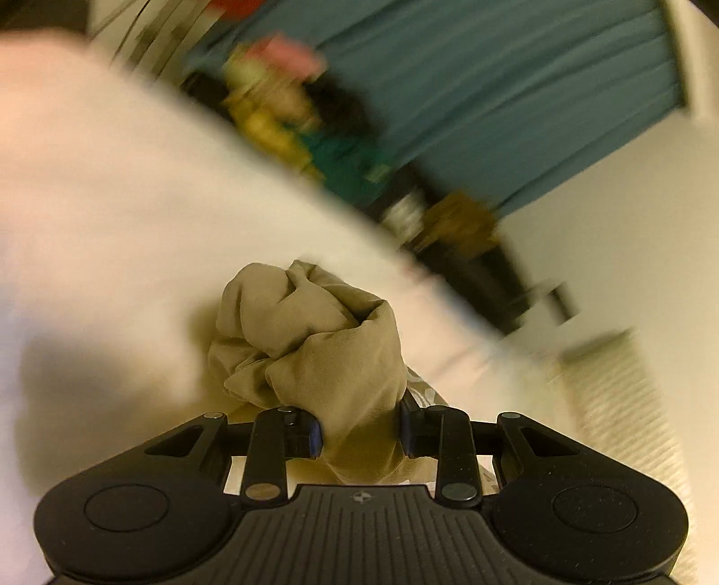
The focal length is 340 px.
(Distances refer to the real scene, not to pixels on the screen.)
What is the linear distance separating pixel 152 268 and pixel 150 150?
150 mm

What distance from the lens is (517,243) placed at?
1675mm

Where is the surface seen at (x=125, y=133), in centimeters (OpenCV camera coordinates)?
(-24.2, -18.5, 24.1)

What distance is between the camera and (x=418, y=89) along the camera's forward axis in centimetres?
115.8

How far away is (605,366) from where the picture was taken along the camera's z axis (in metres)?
1.037

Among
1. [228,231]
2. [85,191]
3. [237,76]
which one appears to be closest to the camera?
[85,191]

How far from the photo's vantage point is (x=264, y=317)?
0.150m

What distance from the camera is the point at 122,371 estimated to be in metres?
0.168

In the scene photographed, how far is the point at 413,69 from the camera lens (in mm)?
1078

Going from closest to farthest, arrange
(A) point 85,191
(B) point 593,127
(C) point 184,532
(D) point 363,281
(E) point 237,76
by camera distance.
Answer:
1. (C) point 184,532
2. (A) point 85,191
3. (D) point 363,281
4. (E) point 237,76
5. (B) point 593,127

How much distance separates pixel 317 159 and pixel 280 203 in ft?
1.988

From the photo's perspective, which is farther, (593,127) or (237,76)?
(593,127)

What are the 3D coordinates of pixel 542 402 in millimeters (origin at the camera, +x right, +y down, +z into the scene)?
(527, 255, 856)

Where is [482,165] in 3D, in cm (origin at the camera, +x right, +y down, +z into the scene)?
(61.6, -75.7, 151.1)

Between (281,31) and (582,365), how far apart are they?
1.680 meters

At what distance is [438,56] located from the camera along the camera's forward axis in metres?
1.031

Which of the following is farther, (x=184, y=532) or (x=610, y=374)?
(x=610, y=374)

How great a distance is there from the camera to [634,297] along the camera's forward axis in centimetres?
112.1

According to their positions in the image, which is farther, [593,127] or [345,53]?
[593,127]

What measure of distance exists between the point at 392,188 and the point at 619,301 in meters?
1.109

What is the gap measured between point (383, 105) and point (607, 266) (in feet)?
4.096

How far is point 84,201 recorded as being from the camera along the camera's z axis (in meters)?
0.188

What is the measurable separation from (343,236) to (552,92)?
4.874 ft
